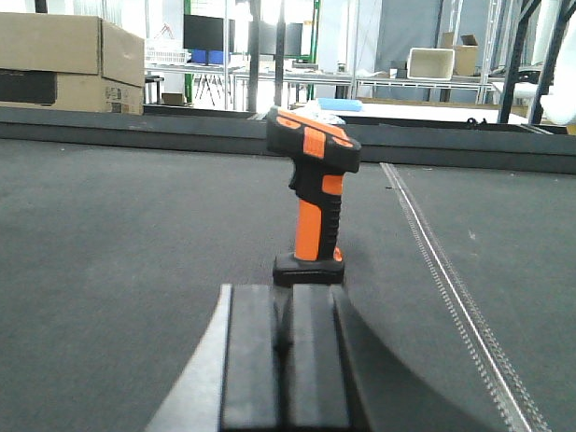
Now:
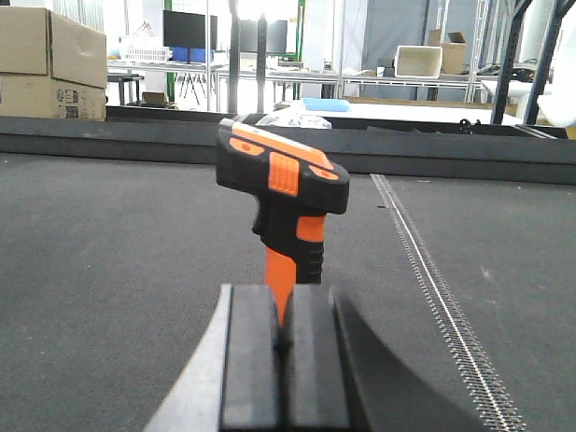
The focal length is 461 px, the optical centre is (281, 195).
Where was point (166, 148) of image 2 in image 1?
[200, 139]
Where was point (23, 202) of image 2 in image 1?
[88, 180]
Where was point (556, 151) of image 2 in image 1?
[549, 144]
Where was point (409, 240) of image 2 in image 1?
[410, 212]
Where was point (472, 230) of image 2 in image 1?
[466, 206]
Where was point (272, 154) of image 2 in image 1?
[306, 128]
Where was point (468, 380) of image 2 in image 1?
[448, 300]
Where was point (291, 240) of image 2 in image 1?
[318, 192]
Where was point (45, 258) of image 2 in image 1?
[117, 219]
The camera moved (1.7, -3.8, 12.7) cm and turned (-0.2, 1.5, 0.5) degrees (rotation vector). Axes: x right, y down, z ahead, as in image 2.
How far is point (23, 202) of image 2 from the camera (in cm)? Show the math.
Same point in image 1: (88, 180)
Lens distortion: small
Without the rotation = (88, 180) rotated by (0.2, -1.5, -0.5) degrees = (73, 180)
Shift in x = 73 - 23 = 50 px
Pixels from centre = 73 - 281 = -208 px
Depth = (focal length * move right - pixels from centre * move ahead) / shift = (461 * 1.7 - (-208) * 12.7) / 50 = (783.7 - (-2641.6)) / 50 = 3425.3 / 50 = 68.5 cm
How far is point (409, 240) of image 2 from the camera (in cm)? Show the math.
Same point in image 1: (410, 212)
Lens distortion: small
Without the rotation = (410, 212) rotated by (0.2, -1.5, -0.5) degrees = (397, 209)
Shift in y = 209 - 240 = -31 px
Pixels from centre = 209 - 195 = 14 px
Depth = (focal length * move down - pixels from centre * move ahead) / shift = (461 * (-3.8) - 14 * 12.7) / (-31) = (-1751.8 - 177.8) / (-31) = -1929.6 / (-31) = 62.2 cm
